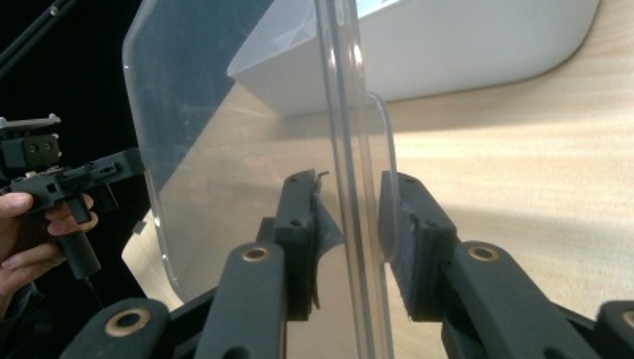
(1) How far apart are the point at (71, 79) and the point at (402, 215) in real space, point to point, in cm? Say it as you would aloud.
Solution: One hundred thirty-six centimetres
(2) What's the distance to the point at (573, 45) from the camera position, in cm? Say it as you would aloud.
Solution: Eighteen centimetres
(3) Need depth of the point at (22, 51) from the camera. (Unit: cm) Say it as you would aloud.
Solution: One hundred two centimetres
